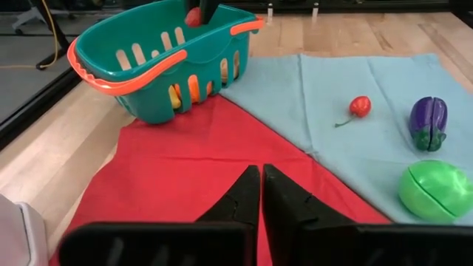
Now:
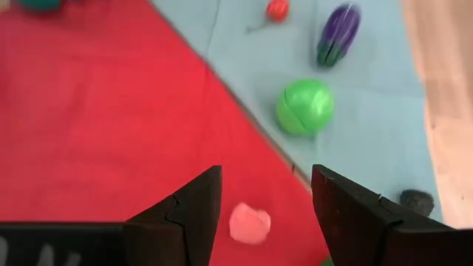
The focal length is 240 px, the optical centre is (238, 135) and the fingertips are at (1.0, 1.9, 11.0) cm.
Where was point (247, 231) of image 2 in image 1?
out of view
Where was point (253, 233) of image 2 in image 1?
out of view
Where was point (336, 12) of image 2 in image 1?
[419, 104]
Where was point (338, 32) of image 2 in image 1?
[432, 119]
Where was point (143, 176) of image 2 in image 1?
out of view
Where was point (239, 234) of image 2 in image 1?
out of view
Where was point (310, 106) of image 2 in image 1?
[453, 186]
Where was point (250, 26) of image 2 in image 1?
[338, 122]
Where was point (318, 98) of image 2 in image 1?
[457, 178]
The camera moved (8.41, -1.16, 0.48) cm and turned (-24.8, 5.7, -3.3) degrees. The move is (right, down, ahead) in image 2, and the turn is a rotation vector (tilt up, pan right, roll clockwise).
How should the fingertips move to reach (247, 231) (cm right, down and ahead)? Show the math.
In image 1: out of view, so can't triangulate
Depth by eye: about 17.0 cm
Right of the camera = (x - centre x) * depth / focal length = (247 - 238) * 17.0 / 240 = 0.6 cm
Down from the camera = (y - centre y) * depth / focal length = (231 - 135) * 17.0 / 240 = 6.8 cm
Offset = (right, down, depth) - fingertips = (0.6, 6.8, 17.0) - (1.0, 1.9, 11.0) = (-0.4, 4.9, 6.0) cm
If I closed now, would that point be between the fingertips? no
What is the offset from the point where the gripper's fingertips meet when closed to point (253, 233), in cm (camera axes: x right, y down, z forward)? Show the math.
In image 1: out of view, so can't triangulate
Depth by eye: about 16.9 cm
Right of the camera = (x - centre x) * depth / focal length = (253 - 238) * 16.9 / 240 = 1.1 cm
Down from the camera = (y - centre y) * depth / focal length = (233 - 135) * 16.9 / 240 = 6.9 cm
Offset = (right, down, depth) - fingertips = (1.1, 6.9, 16.9) - (1.0, 1.9, 11.0) = (0.1, 5.0, 5.9) cm
If I closed now, would that point be between the fingertips? no
